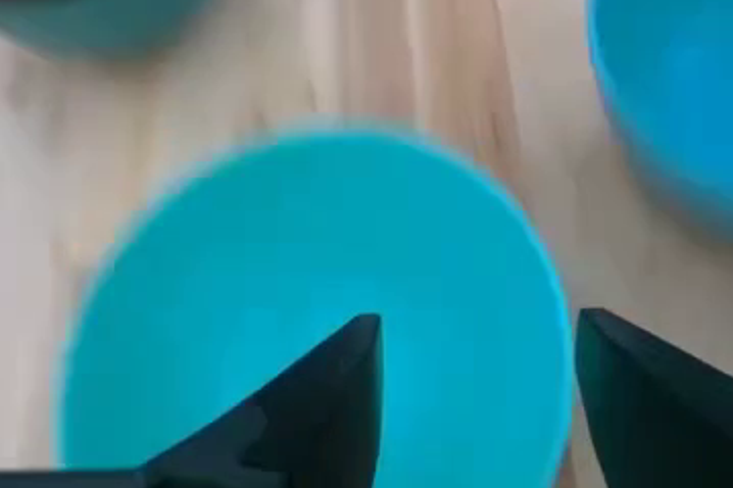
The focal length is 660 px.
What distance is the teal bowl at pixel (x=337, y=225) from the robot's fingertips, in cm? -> 13.7
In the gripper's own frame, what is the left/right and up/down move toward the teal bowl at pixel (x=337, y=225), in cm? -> 3.8 to the left, 2.6 down
